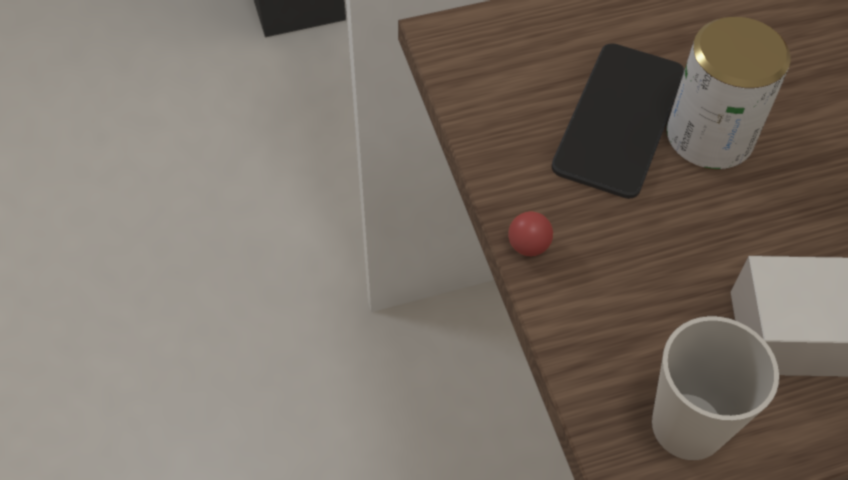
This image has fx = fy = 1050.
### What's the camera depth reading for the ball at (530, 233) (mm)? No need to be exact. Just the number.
804

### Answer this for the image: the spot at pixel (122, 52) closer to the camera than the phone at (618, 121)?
Nope

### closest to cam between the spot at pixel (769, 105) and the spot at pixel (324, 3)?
spot at pixel (769, 105)

